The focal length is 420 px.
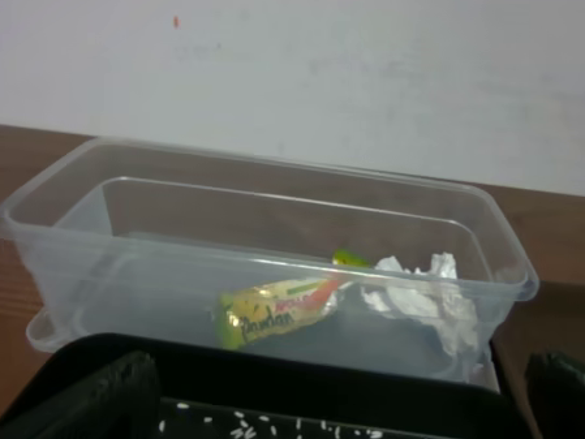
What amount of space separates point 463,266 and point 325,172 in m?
0.134

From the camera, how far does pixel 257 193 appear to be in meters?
0.358

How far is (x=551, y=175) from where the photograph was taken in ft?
1.905

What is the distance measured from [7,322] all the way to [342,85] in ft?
1.415

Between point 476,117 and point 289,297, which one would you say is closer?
point 289,297

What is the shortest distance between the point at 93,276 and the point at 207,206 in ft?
0.420

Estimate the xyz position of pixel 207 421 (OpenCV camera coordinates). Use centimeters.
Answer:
(-4.9, 12.0, 25.6)

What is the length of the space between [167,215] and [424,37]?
376 mm

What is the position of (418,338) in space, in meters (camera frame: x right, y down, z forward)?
(0.080, 0.075, 0.258)

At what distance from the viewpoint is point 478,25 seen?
49.8 centimetres

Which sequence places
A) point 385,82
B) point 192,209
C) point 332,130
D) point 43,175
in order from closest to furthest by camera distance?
point 43,175, point 192,209, point 385,82, point 332,130

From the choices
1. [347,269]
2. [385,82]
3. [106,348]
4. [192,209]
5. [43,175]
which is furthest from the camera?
[385,82]

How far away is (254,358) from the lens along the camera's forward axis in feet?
0.817

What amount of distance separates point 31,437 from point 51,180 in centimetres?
25.7

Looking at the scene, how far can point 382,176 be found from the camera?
0.338m

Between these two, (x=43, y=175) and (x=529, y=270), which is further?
(x=43, y=175)

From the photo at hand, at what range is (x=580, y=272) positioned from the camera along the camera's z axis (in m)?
0.425

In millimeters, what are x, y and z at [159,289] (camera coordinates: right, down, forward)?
(-77, 41, 258)

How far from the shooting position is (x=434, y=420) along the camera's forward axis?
0.250m

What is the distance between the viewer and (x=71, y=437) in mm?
75

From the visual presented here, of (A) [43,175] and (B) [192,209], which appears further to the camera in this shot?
(B) [192,209]

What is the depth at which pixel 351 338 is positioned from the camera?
0.264m

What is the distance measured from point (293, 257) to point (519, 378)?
0.680ft
